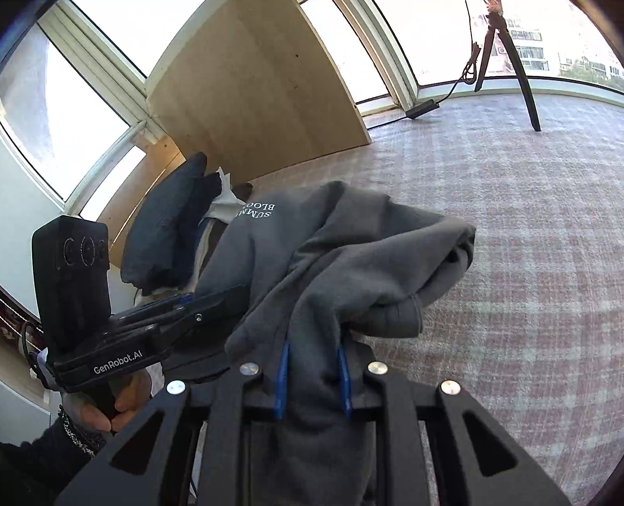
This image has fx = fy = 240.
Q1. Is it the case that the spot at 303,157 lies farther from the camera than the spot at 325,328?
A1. Yes

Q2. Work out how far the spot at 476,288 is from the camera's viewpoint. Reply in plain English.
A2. Roughly 176 mm from the viewpoint.

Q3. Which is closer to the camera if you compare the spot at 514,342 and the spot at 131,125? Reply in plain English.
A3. The spot at 514,342 is in front.

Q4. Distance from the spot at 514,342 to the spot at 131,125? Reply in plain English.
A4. Best guess: 1009 mm.

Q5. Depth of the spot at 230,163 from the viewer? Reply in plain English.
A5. It's 559 mm away.

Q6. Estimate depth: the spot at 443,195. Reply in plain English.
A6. Its depth is about 249 mm.

